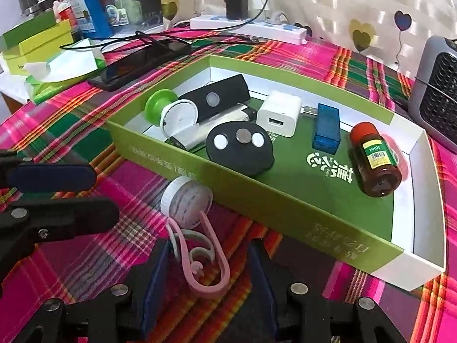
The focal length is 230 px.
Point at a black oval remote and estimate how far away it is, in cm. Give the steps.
Position in the image: (237, 146)
Edge pixels: (209, 132), (274, 159)
Span in pixels = sqrt((274 - 209)^2 + (159 - 132)^2) = 70 px
Physical span: about 4.7 cm
Depth = focal length * physical span / span in pixels = 230 * 4.7 / 70 = 15.4 cm
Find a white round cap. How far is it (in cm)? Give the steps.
Position in the image: (186, 206)
Edge pixels: (172, 218), (199, 181)
Span in pixels = sqrt((199 - 172)^2 + (218 - 181)^2) = 46 px
Physical span: about 2.5 cm
Depth = focal length * physical span / span in pixels = 230 * 2.5 / 46 = 12.5 cm
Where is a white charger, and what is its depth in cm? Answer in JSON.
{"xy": [277, 118], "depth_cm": 17.3}
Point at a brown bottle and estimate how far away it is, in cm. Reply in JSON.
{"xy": [373, 160], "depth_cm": 12.6}
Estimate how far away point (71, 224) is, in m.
0.08
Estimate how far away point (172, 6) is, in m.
0.44
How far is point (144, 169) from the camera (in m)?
0.17
